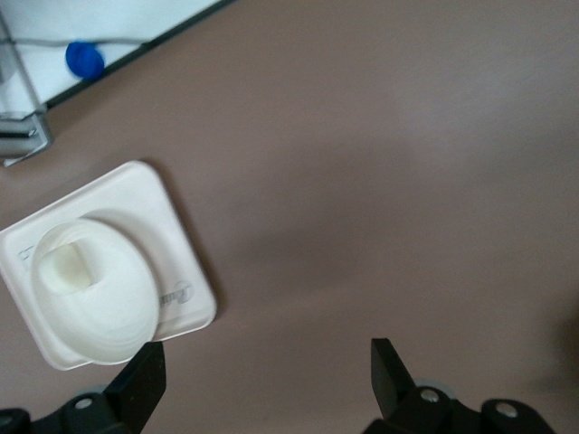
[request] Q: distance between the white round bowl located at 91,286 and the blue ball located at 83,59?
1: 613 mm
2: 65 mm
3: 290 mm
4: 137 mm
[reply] 3: 290 mm
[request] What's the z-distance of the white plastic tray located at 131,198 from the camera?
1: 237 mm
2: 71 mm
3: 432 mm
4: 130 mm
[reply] 3: 432 mm
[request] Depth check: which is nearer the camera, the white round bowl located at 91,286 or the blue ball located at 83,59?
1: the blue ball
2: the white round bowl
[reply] 1: the blue ball
